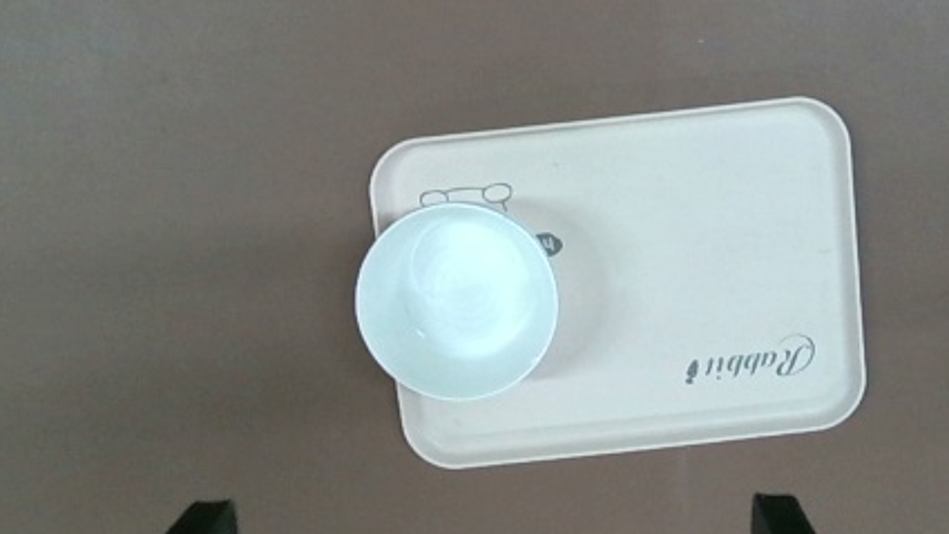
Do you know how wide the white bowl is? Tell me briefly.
Best guess: 12 cm.
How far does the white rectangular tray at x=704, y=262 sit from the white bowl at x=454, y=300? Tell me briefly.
~16 cm
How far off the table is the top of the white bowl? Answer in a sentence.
It reaches 5 cm.
